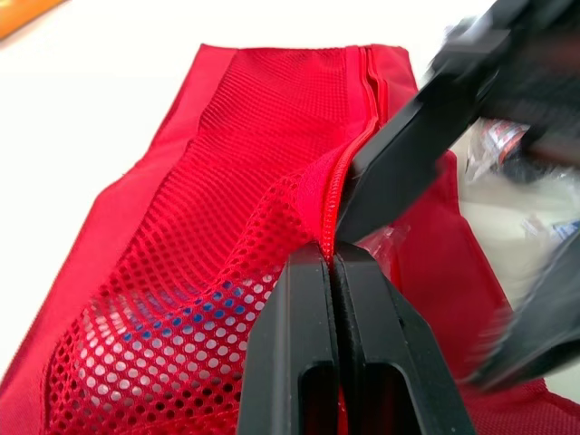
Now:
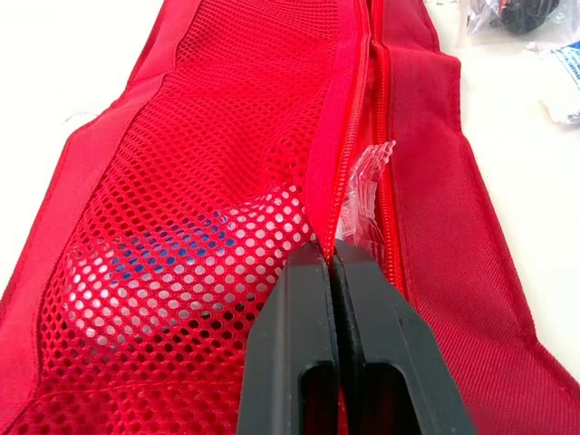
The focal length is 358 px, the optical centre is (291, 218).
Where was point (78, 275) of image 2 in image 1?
moved
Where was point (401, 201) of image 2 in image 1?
hidden
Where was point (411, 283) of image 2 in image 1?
out of view
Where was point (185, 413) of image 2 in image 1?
out of view
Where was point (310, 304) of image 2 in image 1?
on the gripper
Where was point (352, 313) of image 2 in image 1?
on the gripper
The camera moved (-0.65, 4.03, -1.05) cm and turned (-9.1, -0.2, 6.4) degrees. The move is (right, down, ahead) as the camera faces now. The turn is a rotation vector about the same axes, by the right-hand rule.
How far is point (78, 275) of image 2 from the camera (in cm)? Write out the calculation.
Match in image 1: it moved, so can't triangulate
Depth ≈ 11.1 cm
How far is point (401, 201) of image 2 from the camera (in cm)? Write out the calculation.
Match in image 1: hidden, so can't triangulate
Depth ≈ 13.1 cm
